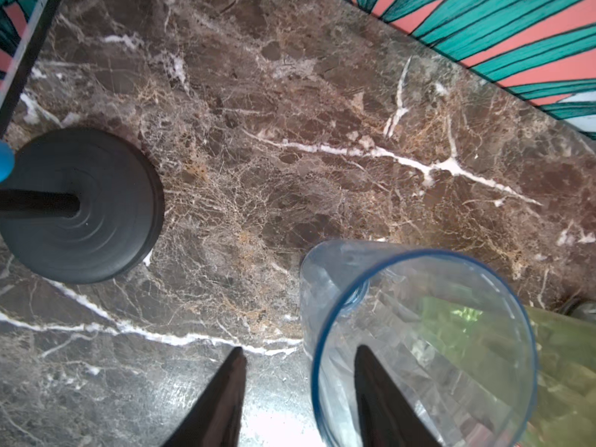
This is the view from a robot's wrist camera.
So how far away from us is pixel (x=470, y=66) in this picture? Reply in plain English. 9.5 inches, roughly.
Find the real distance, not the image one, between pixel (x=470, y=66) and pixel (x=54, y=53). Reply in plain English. I'd say 14.4 inches.
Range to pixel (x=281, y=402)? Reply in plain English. Depth: 8.9 inches.
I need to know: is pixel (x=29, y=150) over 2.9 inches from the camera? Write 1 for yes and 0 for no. 1
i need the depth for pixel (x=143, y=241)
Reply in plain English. It's roughly 7.8 inches from the lens.
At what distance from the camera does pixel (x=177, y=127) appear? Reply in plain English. I'd say 8.2 inches.
